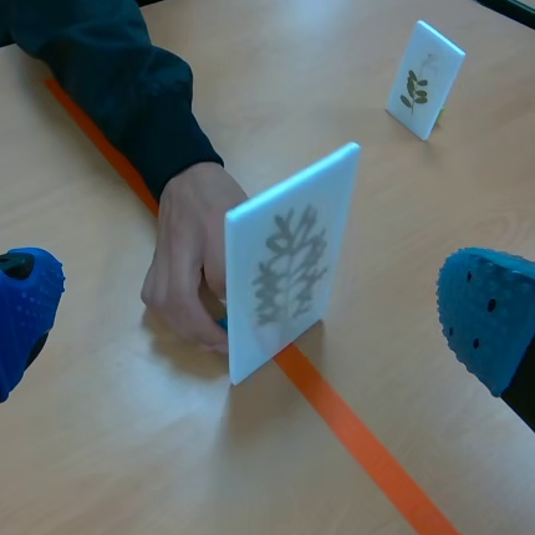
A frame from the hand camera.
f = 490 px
Question: Depth estimate for the card near x=433, y=60, please.
Answer: 17.5 inches.

Question: how long is the card near x=433, y=60
Answer: 3.4 inches.

